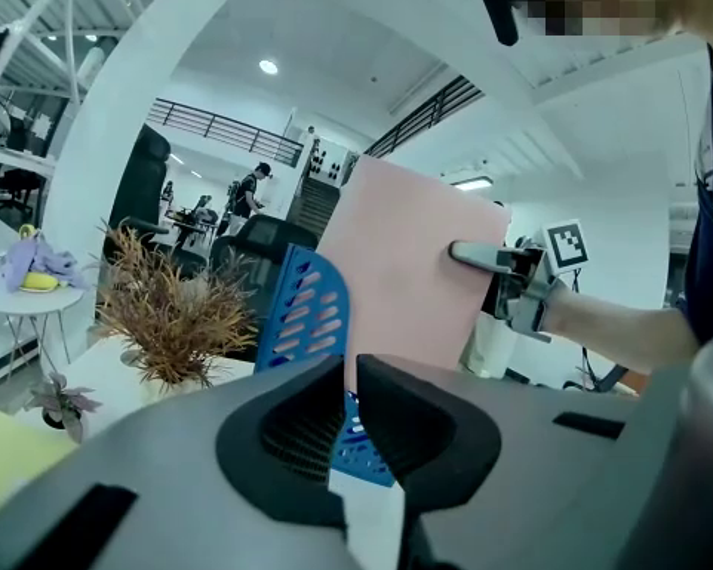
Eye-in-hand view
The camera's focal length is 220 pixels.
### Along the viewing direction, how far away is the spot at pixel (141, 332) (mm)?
~188 mm

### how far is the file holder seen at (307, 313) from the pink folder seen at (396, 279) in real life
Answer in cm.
~12.0 cm

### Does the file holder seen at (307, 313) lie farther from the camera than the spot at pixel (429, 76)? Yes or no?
no

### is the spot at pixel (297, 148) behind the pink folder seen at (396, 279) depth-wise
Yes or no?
yes

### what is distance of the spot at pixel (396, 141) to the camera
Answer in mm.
~3459 mm

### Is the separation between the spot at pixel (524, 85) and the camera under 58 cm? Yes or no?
no

